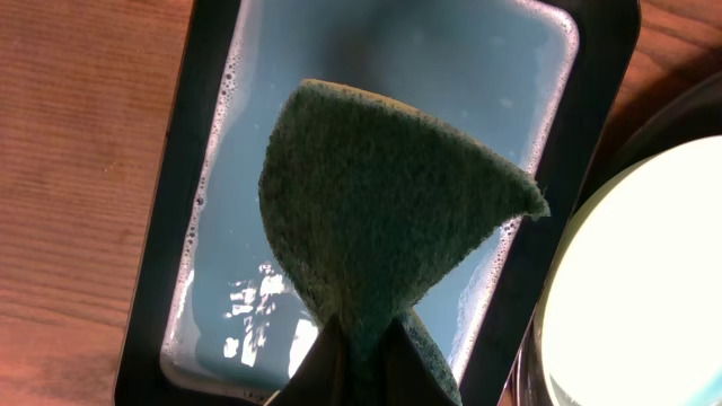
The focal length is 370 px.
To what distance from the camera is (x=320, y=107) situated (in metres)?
0.09

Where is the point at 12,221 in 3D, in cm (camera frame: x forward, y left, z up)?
(19.4, 18.8, -1.0)

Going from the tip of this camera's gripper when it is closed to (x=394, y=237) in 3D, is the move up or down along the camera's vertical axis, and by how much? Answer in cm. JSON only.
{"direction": "up", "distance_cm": 2.6}

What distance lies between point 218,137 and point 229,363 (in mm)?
132

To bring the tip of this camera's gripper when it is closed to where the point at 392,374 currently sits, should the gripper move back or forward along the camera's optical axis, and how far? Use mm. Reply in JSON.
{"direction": "back", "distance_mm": 32}

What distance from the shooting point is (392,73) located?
19.5 centimetres

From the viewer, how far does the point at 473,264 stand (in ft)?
0.71

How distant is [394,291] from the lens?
8.4 centimetres

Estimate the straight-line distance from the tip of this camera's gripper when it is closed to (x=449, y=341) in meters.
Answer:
0.15

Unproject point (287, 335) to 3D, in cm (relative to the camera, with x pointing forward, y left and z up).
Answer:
(21.5, 4.5, -7.8)

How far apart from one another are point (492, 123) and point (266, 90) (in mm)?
124

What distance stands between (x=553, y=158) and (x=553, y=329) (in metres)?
0.10

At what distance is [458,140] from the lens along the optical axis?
0.09m

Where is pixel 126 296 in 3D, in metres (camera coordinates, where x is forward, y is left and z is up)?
(0.206, 0.134, -0.052)

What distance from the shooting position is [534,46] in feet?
0.65

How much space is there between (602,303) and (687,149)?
10.1 cm

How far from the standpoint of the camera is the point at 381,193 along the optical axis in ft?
0.28

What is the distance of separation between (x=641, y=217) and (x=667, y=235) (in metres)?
0.02

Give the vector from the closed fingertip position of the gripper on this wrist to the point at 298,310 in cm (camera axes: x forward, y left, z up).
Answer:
(11.8, 3.7, -2.9)

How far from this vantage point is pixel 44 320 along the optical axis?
0.671 ft

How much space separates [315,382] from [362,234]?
1.35 inches

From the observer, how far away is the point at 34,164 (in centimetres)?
19.0
